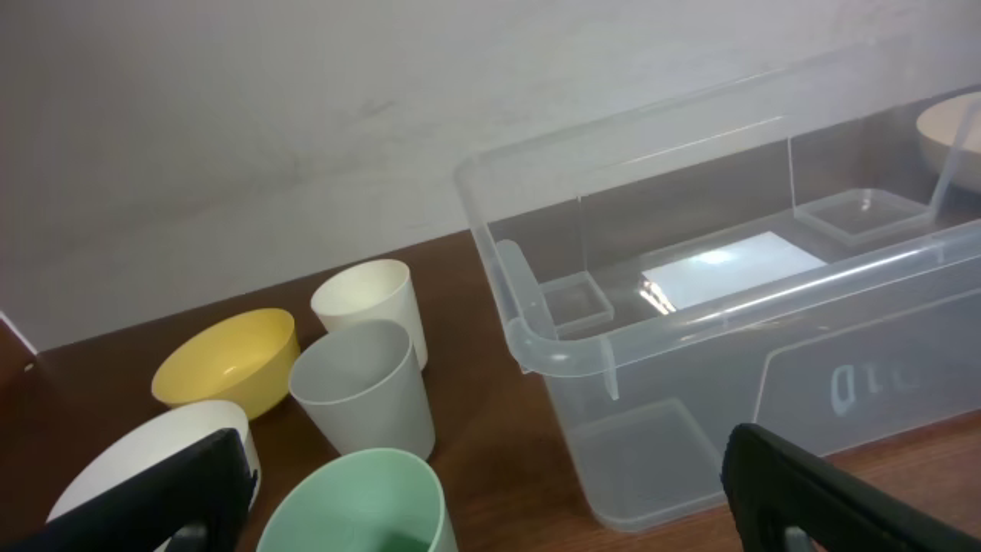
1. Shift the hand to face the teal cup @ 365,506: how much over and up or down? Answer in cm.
left by 5.9 centimetres, then down by 12.7 centimetres
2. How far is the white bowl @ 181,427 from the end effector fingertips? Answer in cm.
35.1 centimetres
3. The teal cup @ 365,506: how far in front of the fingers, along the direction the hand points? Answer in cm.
9.1 centimetres
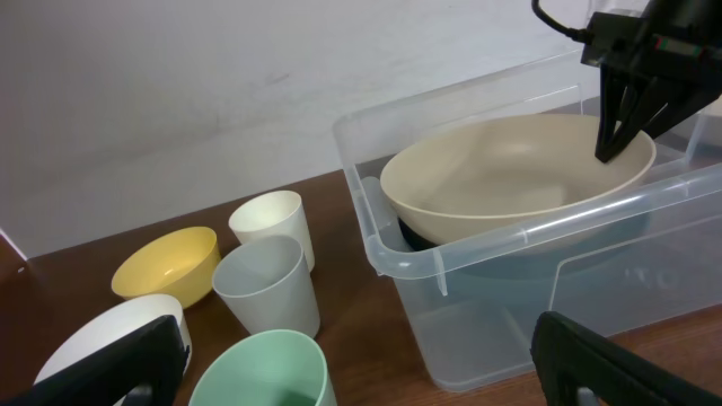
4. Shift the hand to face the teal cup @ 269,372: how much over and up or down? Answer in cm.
left by 5.9 centimetres, then down by 12.7 centimetres
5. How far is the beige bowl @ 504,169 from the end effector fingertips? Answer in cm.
34.0 centimetres
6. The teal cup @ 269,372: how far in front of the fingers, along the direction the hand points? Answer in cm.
9.1 centimetres
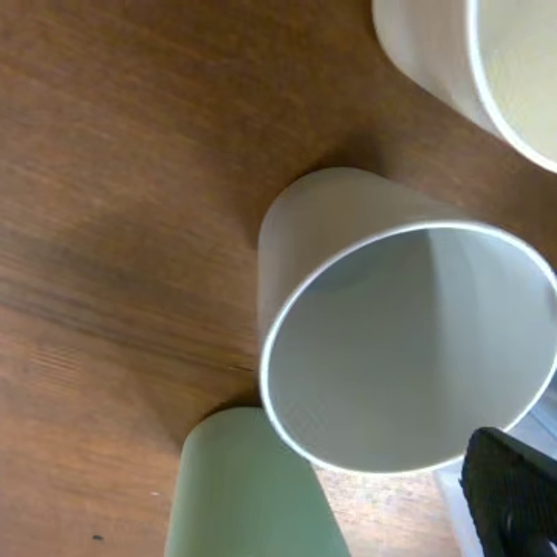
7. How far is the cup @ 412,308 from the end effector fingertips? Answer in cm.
10.8 centimetres
